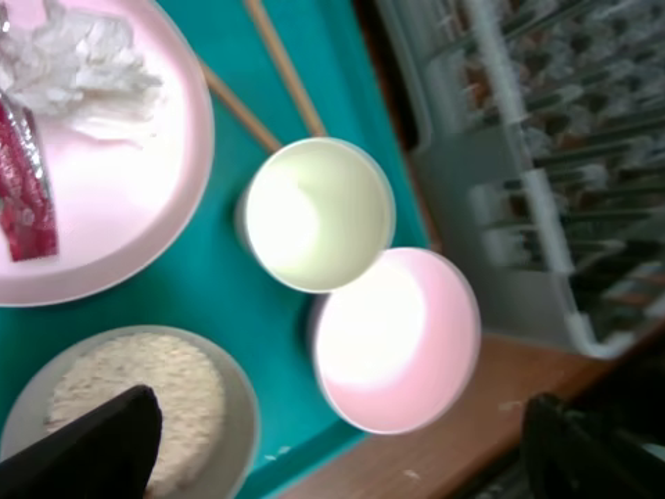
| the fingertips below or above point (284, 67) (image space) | Below |
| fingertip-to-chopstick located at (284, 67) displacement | 3.8 cm left; 5.1 cm up; 24.7 cm forward |
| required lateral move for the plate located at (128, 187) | Left |
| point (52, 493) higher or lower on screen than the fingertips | Lower |
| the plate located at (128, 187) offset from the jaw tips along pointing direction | 17.7 cm |
